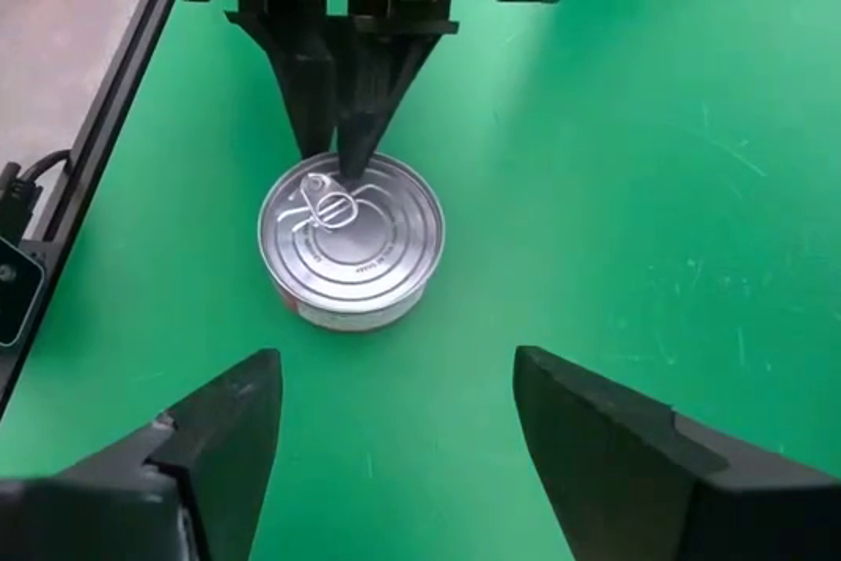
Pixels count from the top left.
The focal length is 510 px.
Quick one: is the salmon can leftward of the tool tip?
1: No
2: Yes
2
20 cm forward along the gripper axis — would that still leave it short of the salmon can?
1: No
2: Yes
1
